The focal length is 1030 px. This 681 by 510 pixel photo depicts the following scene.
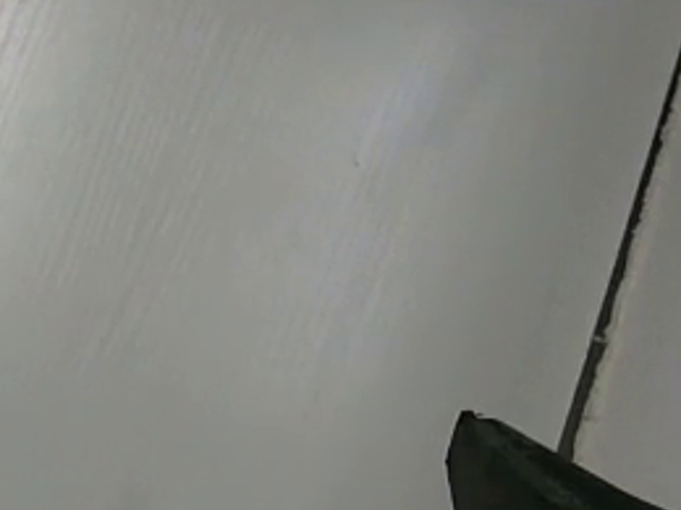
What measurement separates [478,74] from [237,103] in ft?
0.348

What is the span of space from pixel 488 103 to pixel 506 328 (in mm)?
92

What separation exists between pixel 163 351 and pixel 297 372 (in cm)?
5.2

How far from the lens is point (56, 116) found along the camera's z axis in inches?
14.00

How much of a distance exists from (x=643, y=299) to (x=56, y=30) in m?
0.264

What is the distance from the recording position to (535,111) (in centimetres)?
44.3

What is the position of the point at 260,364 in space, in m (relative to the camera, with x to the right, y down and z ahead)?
(-0.030, 0.041, 0.378)

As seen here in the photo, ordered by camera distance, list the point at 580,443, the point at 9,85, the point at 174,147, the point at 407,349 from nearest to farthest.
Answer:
1. the point at 9,85
2. the point at 174,147
3. the point at 407,349
4. the point at 580,443

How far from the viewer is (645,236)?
0.455m

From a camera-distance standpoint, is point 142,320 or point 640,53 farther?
point 640,53

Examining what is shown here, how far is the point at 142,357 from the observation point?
35.8cm

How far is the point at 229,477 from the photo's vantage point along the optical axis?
1.204 ft

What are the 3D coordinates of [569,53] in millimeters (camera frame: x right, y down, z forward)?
(95, -84, 454)

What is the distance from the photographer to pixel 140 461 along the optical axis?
35.3 cm

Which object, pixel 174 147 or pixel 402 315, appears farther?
pixel 402 315

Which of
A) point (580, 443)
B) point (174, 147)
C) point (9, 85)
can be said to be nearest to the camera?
point (9, 85)

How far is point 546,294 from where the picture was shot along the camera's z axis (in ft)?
1.426

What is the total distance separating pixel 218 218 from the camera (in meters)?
0.377

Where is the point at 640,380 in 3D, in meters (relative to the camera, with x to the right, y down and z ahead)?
(0.124, 0.053, 0.446)

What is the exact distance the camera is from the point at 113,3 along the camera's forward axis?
0.370 m

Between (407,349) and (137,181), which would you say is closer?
(137,181)
